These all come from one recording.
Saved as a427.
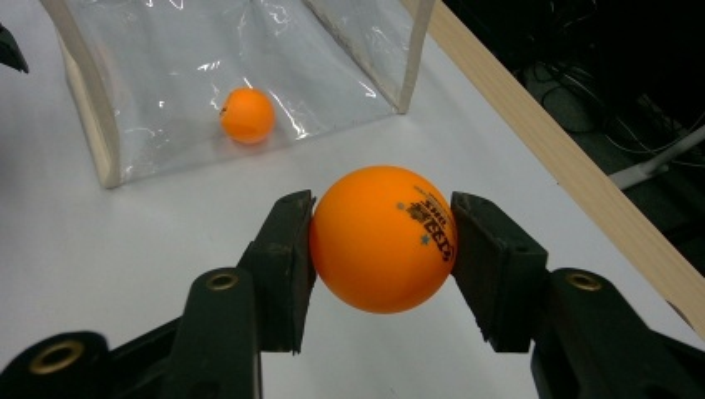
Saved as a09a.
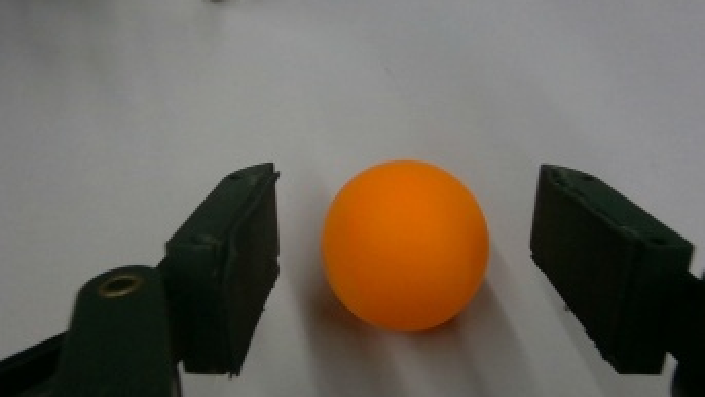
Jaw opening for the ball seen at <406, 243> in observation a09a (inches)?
about 1.5 inches
